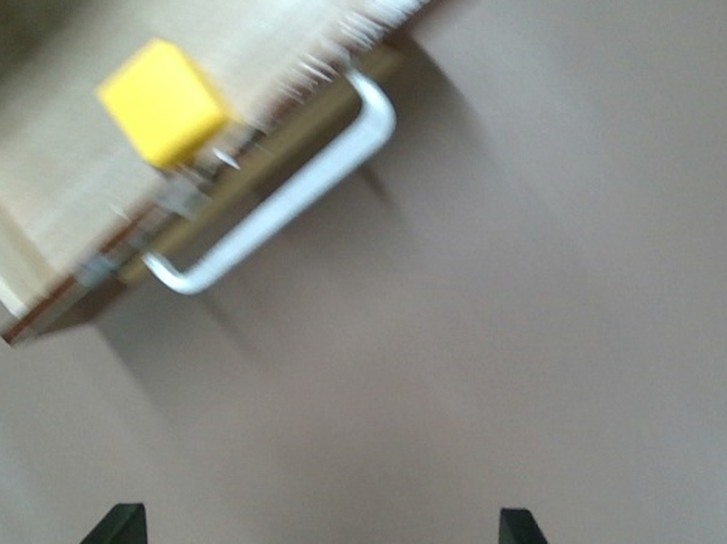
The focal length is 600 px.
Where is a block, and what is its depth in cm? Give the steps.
Position in the image: (165, 103)
Endpoints: (124, 63), (202, 146)
Span in pixels = √((202 - 124)² + (146 - 63)²) = 114 px
Real span ≈ 6.1 cm
Depth = focal length · real span / span in pixels = 600 · 6.1 / 114 = 32.1 cm
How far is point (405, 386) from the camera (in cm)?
47.9
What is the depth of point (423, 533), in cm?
48.7
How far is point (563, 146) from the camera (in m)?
0.45
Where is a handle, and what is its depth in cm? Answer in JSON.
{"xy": [278, 210], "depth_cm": 34.3}
